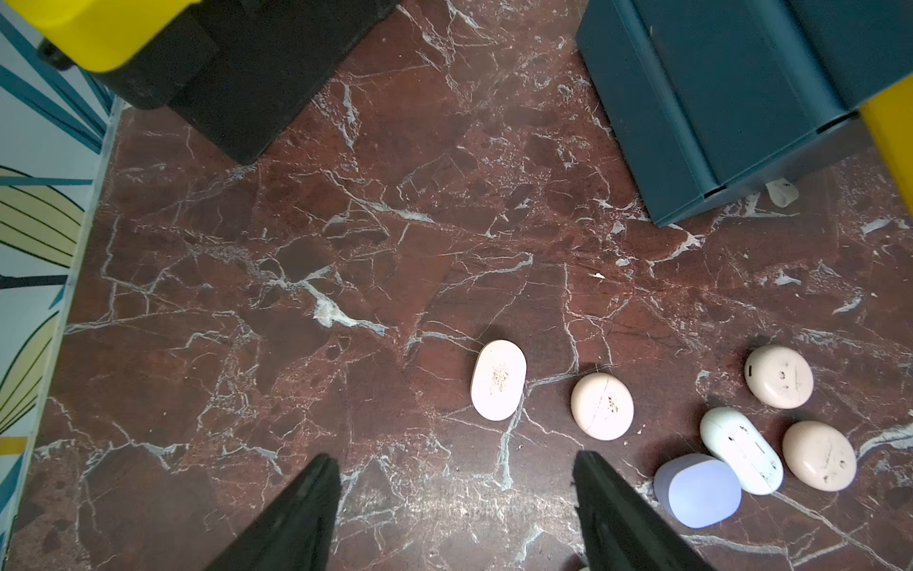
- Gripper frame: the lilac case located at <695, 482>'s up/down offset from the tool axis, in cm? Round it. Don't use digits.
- Down fifteen centimetres
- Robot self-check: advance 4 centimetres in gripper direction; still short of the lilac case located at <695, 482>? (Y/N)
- Y
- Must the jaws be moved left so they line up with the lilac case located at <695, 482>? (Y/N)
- N
